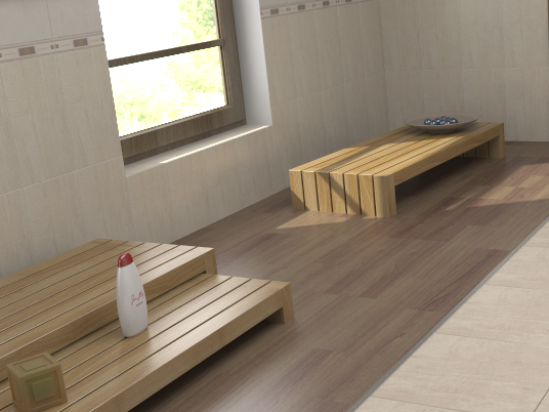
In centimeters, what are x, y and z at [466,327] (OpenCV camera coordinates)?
(67, 43, 315)

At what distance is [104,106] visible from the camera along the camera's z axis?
417 cm

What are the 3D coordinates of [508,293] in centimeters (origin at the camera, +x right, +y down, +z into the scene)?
(89, 33, 341)

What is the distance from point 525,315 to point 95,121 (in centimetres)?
208

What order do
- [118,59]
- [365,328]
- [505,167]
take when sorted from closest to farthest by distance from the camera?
[365,328], [118,59], [505,167]

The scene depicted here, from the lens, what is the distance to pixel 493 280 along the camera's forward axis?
3569 millimetres

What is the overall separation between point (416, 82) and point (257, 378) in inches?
153

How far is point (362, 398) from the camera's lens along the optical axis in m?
2.72

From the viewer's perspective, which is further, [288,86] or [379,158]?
[288,86]

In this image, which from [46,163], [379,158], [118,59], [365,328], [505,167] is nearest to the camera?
[365,328]

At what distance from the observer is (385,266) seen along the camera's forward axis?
387 centimetres

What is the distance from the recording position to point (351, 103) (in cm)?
611

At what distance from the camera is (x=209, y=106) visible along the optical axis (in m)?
5.12

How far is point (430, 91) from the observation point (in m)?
6.35

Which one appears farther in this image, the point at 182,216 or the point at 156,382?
the point at 182,216

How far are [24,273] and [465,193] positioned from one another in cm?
242

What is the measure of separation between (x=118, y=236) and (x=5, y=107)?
2.80ft

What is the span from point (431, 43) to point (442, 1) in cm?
30

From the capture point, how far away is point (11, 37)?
12.2 feet

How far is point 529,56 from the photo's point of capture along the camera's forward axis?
19.4 ft

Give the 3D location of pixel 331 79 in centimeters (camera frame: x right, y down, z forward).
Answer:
(37, -82, 587)

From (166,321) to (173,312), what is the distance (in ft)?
0.28
